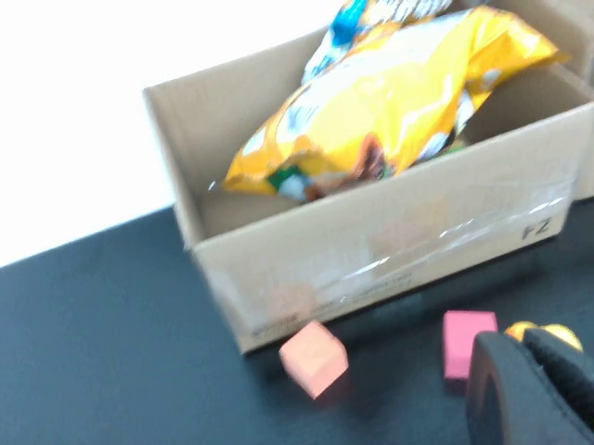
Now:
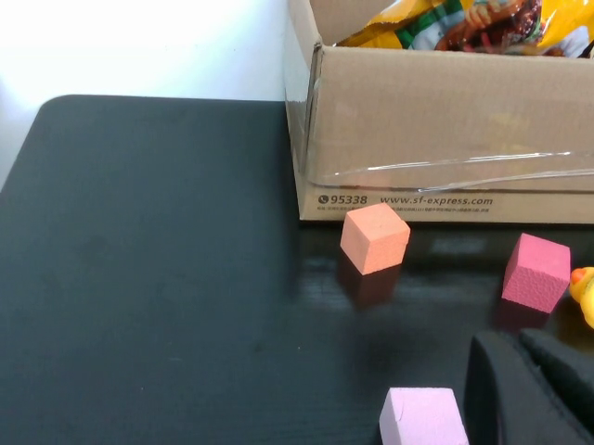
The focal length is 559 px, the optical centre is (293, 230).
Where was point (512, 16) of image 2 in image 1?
[360, 174]
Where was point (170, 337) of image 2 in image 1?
out of view
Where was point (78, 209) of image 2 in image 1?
[34, 420]
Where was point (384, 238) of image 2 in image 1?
[322, 366]
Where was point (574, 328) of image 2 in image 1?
hidden
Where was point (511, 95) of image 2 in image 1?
[390, 209]
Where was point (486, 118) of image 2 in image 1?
[375, 231]
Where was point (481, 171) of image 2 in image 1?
[390, 263]
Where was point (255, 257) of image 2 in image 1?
[211, 416]
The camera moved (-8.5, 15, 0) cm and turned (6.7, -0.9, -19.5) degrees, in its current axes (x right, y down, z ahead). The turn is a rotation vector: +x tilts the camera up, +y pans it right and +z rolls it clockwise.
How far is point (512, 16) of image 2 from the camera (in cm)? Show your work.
Same point in image 1: (360, 174)
Lens distortion: small
Without the rotation = (360, 174) rotated by (-6.7, 0.9, 19.5) degrees = (372, 265)
Parallax in y = 265 − 16 = 249 px
Pixels from centre = 265 − 230 = 35 px
Depth = (focal length × move down − pixels from centre × move ahead) ÷ parallax = (559 × 15 − 35 × 0) ÷ 249 = (8385 − 0) ÷ 249 = 8385 ÷ 249 = 33.7 cm
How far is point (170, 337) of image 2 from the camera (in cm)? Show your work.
Same point in image 1: out of view, so can't triangulate
Depth by eye ≈ 36.9 cm
